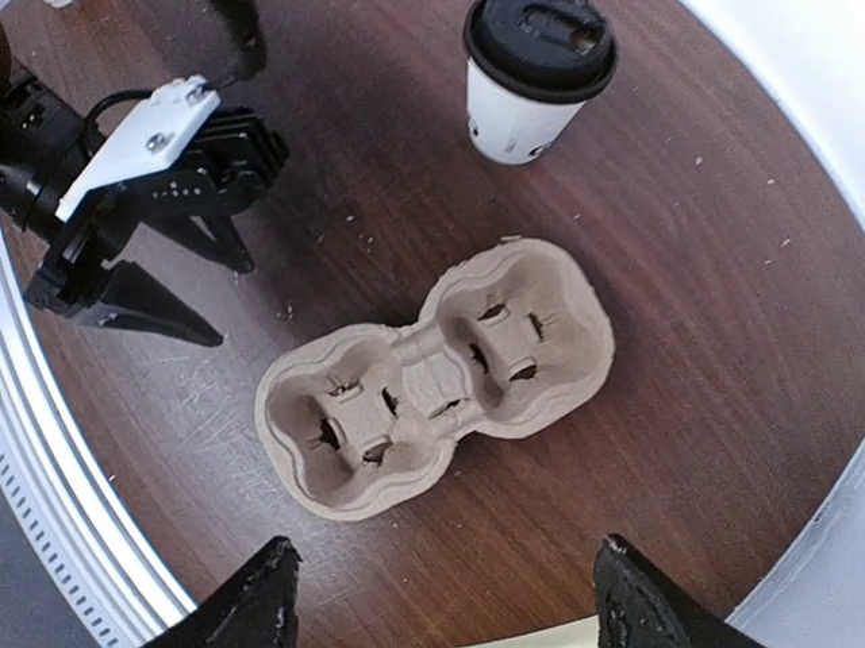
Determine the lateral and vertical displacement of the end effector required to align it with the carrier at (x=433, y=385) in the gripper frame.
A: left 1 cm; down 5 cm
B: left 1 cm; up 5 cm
A
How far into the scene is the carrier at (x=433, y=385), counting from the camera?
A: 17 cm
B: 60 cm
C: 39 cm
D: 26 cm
D
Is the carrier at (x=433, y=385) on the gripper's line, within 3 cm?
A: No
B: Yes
A
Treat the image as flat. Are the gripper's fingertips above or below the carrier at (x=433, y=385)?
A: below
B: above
A
